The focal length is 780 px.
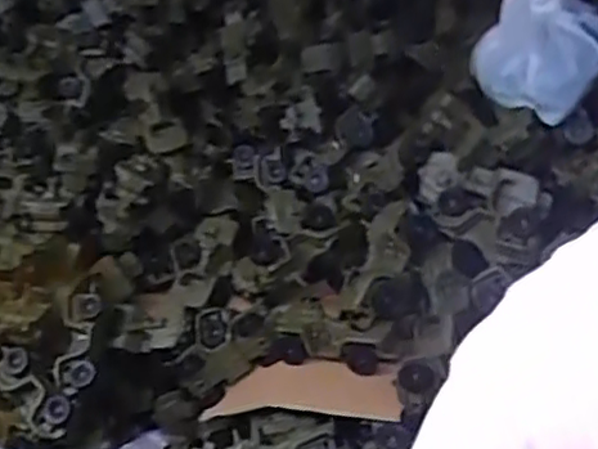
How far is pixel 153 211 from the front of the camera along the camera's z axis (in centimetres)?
133.7

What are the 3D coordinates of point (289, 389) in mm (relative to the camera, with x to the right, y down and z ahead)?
(-13, 239, 1136)

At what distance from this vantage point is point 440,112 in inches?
48.94

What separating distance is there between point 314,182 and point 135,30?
48.6 centimetres

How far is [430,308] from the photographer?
3.590ft

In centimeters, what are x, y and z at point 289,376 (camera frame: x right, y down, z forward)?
(-1.3, 22.2, 114.7)

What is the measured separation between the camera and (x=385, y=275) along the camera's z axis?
1100 mm

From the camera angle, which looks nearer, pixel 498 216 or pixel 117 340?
pixel 498 216

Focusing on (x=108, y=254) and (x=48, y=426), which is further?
(x=108, y=254)

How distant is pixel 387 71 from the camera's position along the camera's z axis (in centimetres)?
131.0

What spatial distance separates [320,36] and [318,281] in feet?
1.330

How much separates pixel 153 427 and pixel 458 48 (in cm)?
79.5

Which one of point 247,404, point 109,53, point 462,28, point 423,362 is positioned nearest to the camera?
point 423,362

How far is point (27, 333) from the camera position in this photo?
1.182 metres

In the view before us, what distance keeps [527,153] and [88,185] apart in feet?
2.465

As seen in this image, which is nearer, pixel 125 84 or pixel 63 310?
pixel 63 310

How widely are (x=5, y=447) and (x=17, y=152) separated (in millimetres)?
631

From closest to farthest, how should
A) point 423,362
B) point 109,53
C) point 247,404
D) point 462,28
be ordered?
point 423,362, point 247,404, point 462,28, point 109,53

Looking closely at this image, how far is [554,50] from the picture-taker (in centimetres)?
111.9

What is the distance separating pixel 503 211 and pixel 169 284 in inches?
22.25

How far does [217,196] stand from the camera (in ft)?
4.634

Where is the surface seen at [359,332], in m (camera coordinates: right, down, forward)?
(0.086, 0.154, 1.117)

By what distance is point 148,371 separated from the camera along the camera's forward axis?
1.313m
